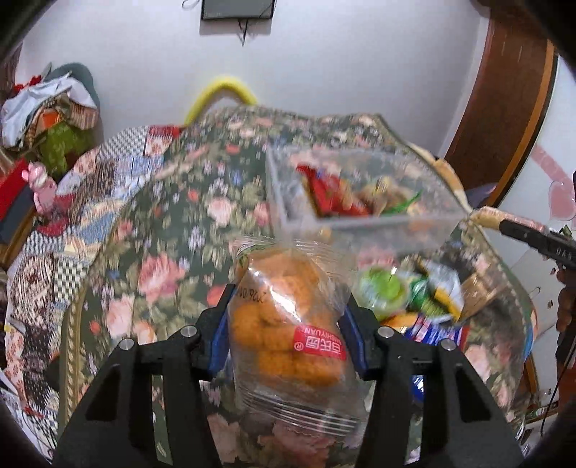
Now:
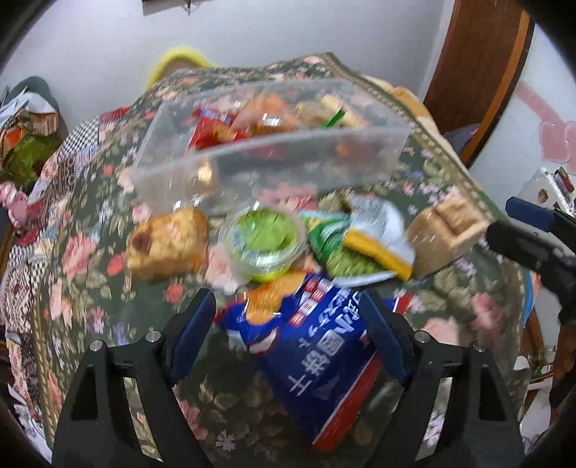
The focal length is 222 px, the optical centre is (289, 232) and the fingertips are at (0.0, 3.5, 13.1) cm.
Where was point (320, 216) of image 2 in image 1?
[409, 276]
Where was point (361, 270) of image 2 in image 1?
[437, 313]
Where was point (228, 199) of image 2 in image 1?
[335, 252]
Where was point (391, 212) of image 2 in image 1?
[455, 276]
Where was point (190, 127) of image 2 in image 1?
[292, 179]
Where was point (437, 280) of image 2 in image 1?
[473, 321]
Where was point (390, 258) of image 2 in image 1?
[452, 306]
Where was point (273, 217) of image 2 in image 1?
[388, 276]
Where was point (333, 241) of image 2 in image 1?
[421, 294]
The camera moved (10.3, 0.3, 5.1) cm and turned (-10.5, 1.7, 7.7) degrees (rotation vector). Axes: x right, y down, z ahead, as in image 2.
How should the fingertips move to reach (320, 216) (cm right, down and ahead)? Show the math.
In image 1: (409, 276)
Lens distortion: too large to triangulate
Estimated depth: about 17.1 cm
Right of the camera = (x - centre x) * depth / focal length = (320 - 289) * 17.1 / 222 = 2.4 cm
Down from the camera = (y - centre y) * depth / focal length = (216 - 232) * 17.1 / 222 = -1.2 cm
From the fingertips = (right, down, depth) - fingertips = (2.4, -1.2, 17.1) - (0.0, 3.5, 13.1) = (2.4, -4.7, 4.0) cm
If I closed now, would that point be between the fingertips? no
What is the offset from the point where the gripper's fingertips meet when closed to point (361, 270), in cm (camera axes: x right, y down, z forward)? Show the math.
In image 1: (437, 313)
Lens distortion: too large to triangulate
Estimated depth: about 13.8 cm
Right of the camera: about 4.7 cm
Down from the camera: about 2.5 cm
From the fingertips = (right, down, depth) - fingertips = (4.7, 2.5, 13.8) - (0.0, 3.5, 13.1) = (4.7, -1.0, 0.7) cm
If I closed now, would that point be between the fingertips? maybe
